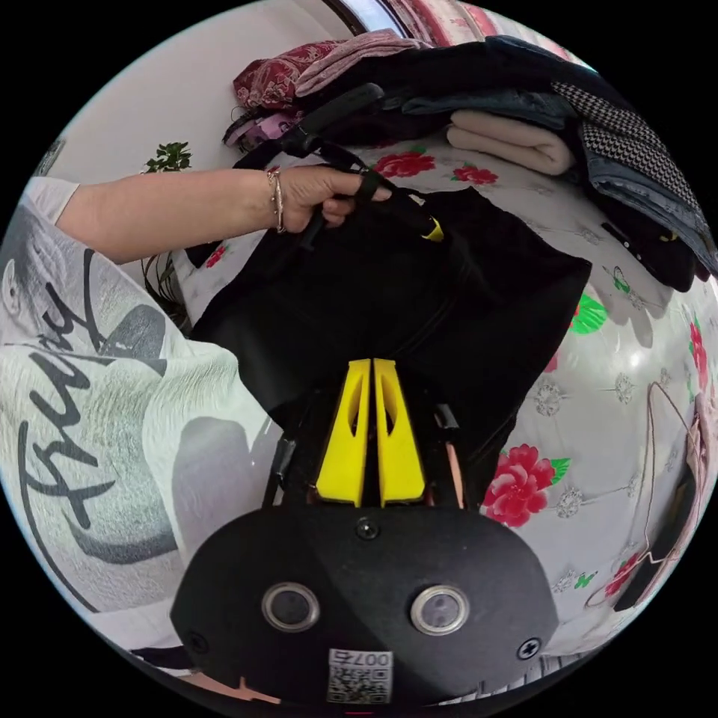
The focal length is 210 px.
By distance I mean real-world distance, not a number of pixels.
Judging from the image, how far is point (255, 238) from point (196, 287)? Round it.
Approximately 24cm
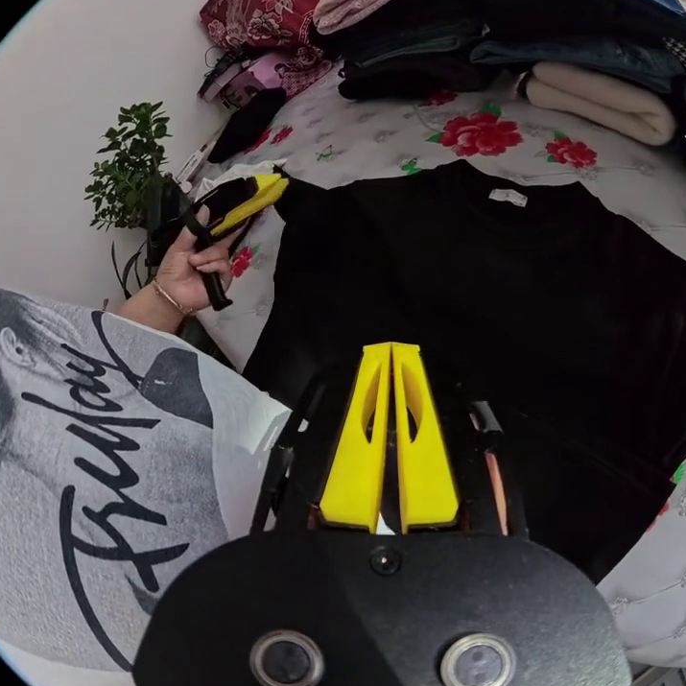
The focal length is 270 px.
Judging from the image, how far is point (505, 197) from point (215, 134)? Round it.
Approximately 145cm
